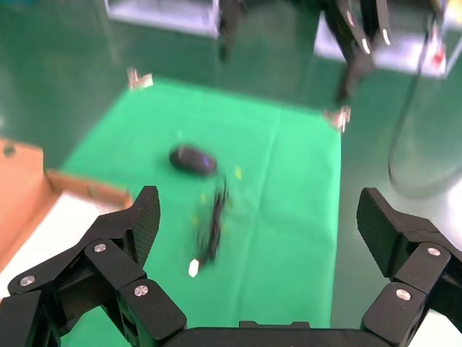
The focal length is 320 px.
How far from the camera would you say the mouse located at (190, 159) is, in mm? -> About 633 millimeters.
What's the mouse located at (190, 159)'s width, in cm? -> Probably around 5.2 centimeters.
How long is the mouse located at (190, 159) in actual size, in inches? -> Looks like 4.0 inches.
